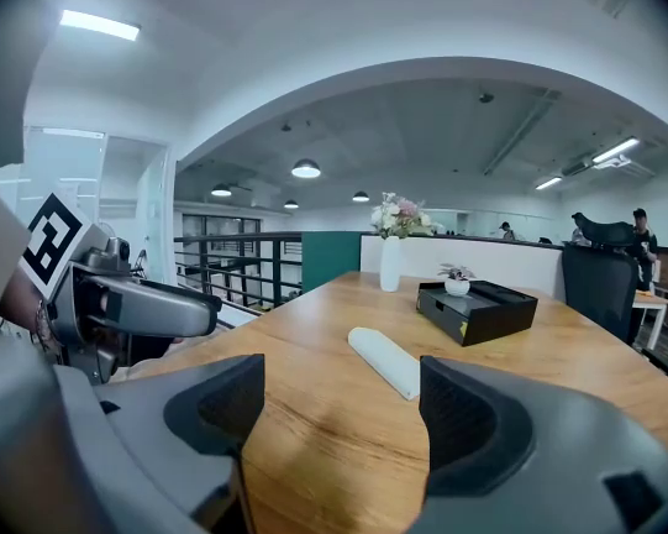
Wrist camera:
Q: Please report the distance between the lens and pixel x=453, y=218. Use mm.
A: 4482
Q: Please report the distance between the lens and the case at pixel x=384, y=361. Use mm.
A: 264
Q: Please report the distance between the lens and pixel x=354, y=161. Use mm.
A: 4471
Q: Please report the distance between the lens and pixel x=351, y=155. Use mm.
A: 4221
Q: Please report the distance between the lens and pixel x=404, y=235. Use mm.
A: 658
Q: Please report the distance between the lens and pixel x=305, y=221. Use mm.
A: 6045
